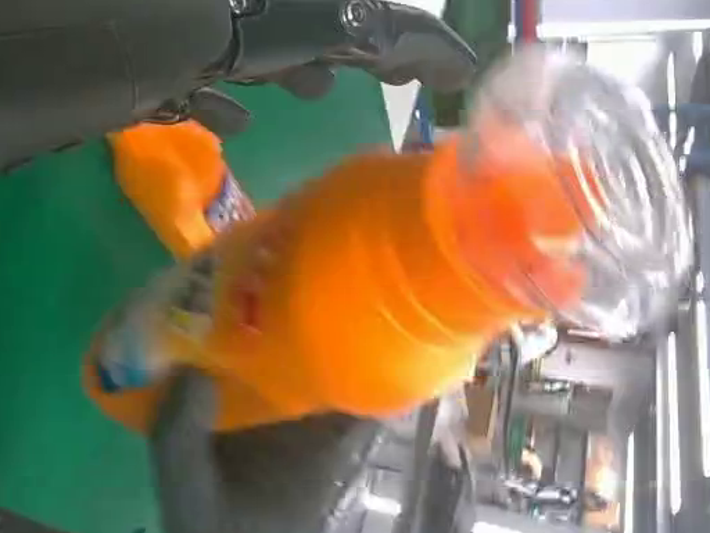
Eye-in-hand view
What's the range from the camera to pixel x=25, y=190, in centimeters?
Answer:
35.5 centimeters.
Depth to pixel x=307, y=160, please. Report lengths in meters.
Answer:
0.772 meters.
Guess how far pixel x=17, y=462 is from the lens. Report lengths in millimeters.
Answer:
365 millimeters.
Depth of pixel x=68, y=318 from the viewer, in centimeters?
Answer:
39.8 centimeters.
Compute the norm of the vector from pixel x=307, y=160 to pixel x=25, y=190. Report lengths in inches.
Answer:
17.7 inches.
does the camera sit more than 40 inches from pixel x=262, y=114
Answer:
Nope.
